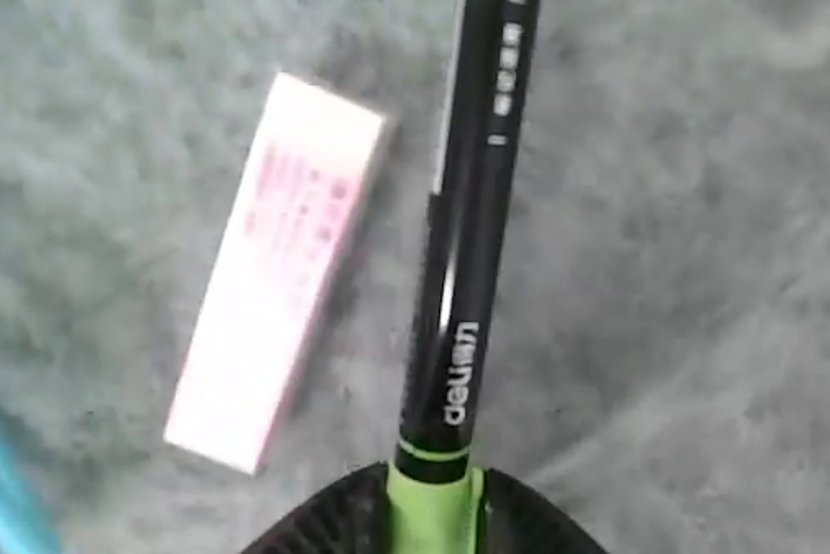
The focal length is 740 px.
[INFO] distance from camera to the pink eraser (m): 0.11
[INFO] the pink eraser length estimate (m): 0.06
